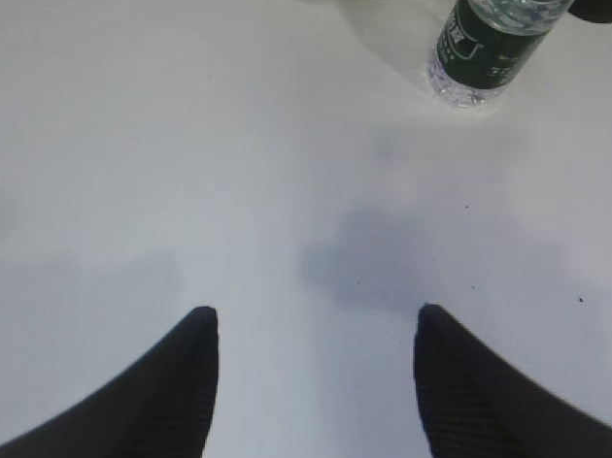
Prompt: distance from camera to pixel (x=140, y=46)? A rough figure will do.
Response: 14 inches

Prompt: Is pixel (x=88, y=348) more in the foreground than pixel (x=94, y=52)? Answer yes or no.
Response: Yes

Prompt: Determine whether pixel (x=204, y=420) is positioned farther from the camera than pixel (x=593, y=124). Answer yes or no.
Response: No

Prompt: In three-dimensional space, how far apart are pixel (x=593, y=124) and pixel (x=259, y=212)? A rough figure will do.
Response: 10 inches

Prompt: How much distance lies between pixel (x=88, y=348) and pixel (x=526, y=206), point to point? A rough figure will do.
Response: 12 inches

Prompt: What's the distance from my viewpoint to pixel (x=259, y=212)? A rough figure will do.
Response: 13 inches

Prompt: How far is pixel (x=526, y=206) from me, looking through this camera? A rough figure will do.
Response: 13 inches

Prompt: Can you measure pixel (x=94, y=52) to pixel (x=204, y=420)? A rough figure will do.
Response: 13 inches

